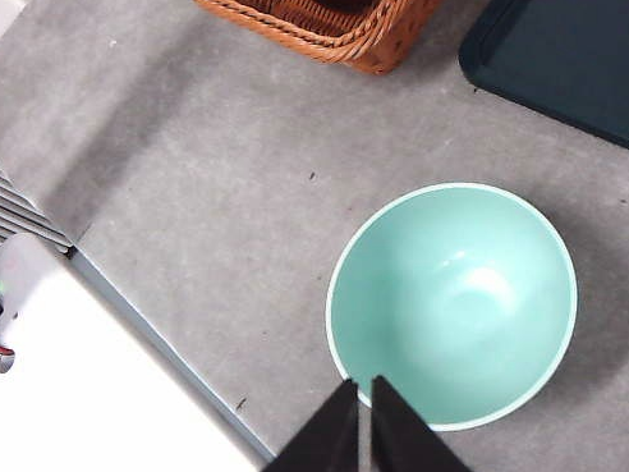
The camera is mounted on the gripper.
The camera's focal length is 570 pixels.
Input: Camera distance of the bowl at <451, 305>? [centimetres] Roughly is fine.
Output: 32 centimetres
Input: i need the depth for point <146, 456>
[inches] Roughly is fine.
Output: 15 inches
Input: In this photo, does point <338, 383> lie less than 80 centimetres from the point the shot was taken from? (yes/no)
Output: yes
